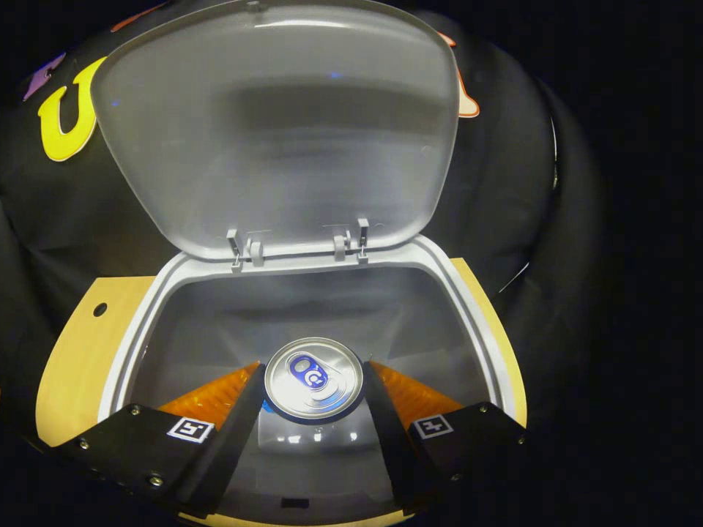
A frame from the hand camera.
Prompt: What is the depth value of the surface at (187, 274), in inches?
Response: 5.4in

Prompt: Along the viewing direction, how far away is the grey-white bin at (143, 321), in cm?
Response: 9.7cm

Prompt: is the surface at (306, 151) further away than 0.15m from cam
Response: no

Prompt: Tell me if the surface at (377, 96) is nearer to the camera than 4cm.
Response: no

